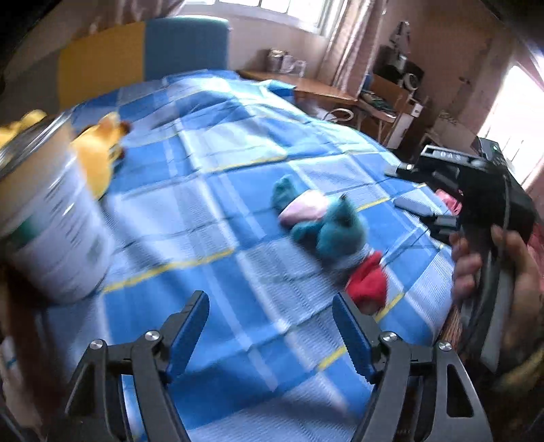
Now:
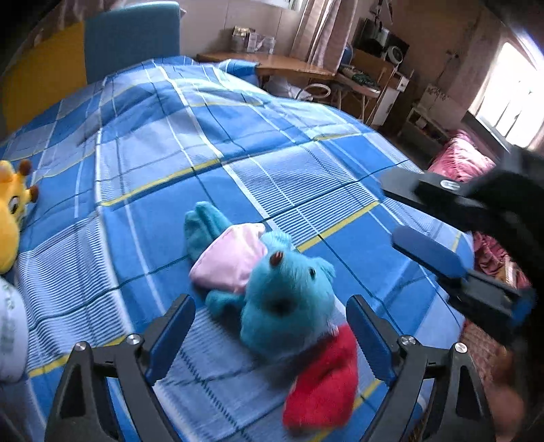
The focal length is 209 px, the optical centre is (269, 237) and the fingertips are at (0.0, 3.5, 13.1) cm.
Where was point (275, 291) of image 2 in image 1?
[343, 213]
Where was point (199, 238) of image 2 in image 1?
[287, 195]
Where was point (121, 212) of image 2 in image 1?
[216, 178]
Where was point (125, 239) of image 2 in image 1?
[225, 194]
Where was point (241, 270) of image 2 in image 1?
[318, 209]
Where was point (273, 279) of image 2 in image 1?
[343, 206]
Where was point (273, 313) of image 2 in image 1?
[342, 226]
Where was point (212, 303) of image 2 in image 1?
[298, 230]
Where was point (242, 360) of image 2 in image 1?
[315, 266]
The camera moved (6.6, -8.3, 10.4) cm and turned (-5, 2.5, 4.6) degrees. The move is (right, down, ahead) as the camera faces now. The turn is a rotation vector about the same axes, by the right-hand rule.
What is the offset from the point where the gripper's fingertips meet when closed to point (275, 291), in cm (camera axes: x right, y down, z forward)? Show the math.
In image 1: (343, 213)
Lens distortion: small
Corrected for the turn = (343, 213) rotated by (5, -2.5, -4.6) degrees = (331, 189)
Parallax in y = 189 - 291 = -102 px
Pixels from centre = 189 - 237 = -48 px
Depth = (focal length × move down - pixels from centre × move ahead) / parallax = (209 × (-8.3) - (-48) × 10.4) / (-102) = (-1734.7 - (-499.2)) / (-102) = -1235.5 / (-102) = 12.1 cm
Right of the camera = (x - centre x) × depth / focal length = (275 - 269) × 12.1 / 209 = 0.3 cm
Down from the camera = (y - centre y) × depth / focal length = (291 - 237) × 12.1 / 209 = 3.1 cm
From the fingertips = (right, down, depth) - fingertips = (0.3, 3.1, 12.1) - (0.0, 3.5, 13.1) = (0.3, -0.4, -1.0) cm
Would the fingertips close on that exact spot? yes
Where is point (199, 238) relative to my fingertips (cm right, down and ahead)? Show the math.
In image 1: (287, 195)
Lens distortion: small
Corrected for the turn = (287, 195) rotated by (5, -2.5, -4.6) degrees = (274, 175)
Parallax in x = 274 - 199 = 75 px
Pixels from centre = 274 - 269 = 5 px
Depth = (focal length × move right - pixels from centre × move ahead) / parallax = (209 × 6.6 - 5 × 10.4) / 75 = (1379.4 - 52) / 75 = 1327.4 / 75 = 17.7 cm
Right of the camera ≈ -6.2 cm
Down from the camera ≈ 0.1 cm
From the fingertips = (right, down, depth) - fingertips = (-6.2, 0.1, 17.7) - (0.0, 3.5, 13.1) = (-6.2, -3.4, 4.6) cm
Would the fingertips close on that exact spot? no
